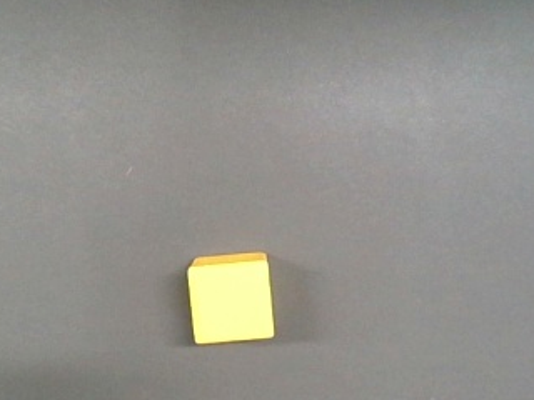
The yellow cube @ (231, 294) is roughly 5.0 cm across.
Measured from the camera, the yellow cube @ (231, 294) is 40.3 cm away.
